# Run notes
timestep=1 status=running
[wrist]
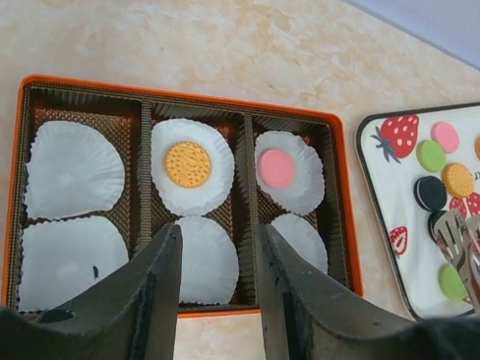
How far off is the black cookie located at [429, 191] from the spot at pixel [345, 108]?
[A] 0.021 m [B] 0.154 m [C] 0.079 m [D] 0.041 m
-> [B]
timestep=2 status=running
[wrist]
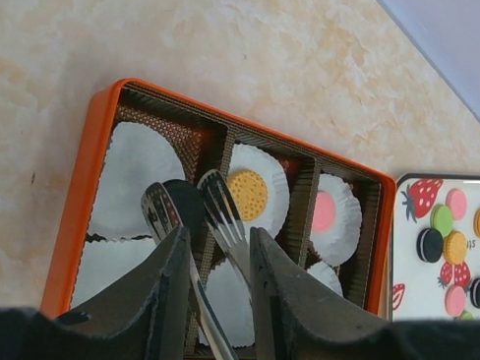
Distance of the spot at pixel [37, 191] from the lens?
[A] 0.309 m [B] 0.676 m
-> [A]
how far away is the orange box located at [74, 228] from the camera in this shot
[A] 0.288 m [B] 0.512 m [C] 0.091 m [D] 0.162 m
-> [A]
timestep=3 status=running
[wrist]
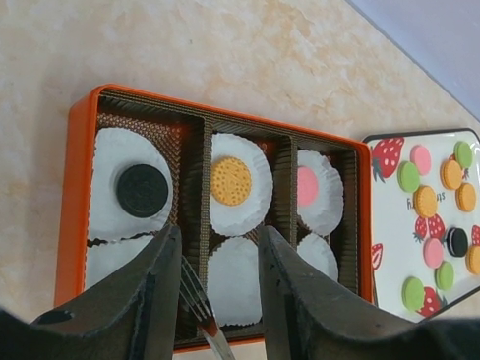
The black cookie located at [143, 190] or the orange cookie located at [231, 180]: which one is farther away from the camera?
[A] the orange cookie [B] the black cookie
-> [A]
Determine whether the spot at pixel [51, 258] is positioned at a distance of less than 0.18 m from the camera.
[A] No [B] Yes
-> [A]
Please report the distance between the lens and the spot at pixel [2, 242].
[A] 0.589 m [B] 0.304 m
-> [B]
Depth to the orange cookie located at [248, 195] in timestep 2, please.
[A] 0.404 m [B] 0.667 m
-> [A]
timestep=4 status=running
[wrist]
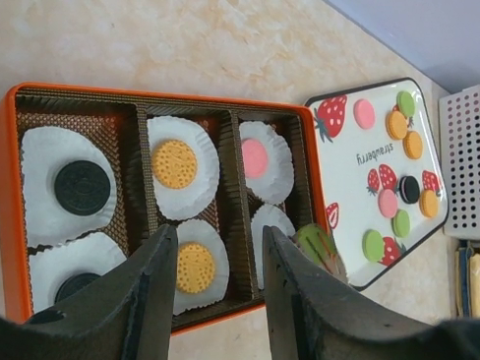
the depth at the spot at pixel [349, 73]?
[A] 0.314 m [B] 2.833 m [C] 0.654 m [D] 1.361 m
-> [C]
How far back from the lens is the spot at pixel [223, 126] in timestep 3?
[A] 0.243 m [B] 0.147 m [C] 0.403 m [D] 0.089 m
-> [C]
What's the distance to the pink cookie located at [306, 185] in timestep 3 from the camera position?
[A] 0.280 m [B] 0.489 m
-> [B]
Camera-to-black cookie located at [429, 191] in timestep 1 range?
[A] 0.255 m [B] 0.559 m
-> [B]
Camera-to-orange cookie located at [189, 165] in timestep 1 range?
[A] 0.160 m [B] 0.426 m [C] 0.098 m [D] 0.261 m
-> [B]
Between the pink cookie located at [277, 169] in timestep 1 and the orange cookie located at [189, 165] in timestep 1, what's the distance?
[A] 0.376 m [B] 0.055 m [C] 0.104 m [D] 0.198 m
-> [C]
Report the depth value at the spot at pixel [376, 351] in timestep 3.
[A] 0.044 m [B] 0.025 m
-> [A]
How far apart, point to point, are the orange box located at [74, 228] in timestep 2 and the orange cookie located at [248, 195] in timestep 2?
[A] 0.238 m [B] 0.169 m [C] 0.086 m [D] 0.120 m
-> [B]
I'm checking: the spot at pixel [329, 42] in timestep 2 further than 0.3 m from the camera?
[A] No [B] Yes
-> [B]
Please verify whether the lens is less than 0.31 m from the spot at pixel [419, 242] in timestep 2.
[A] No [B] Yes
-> [A]
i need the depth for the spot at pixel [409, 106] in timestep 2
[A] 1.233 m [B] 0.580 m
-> [B]
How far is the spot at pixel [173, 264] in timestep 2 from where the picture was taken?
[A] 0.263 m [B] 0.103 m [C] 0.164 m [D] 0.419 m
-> [B]
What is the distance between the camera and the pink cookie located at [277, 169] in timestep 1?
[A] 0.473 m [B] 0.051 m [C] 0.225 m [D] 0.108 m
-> [A]
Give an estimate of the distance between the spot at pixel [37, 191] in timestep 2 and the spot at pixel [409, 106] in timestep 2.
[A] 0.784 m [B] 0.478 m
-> [B]
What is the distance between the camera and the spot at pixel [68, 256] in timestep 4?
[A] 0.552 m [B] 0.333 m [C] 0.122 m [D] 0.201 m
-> [B]
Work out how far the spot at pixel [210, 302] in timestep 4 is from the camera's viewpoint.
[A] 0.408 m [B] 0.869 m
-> [A]
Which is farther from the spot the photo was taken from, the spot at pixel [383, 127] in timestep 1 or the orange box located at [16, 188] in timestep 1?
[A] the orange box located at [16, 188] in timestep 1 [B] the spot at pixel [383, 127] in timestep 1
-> [B]
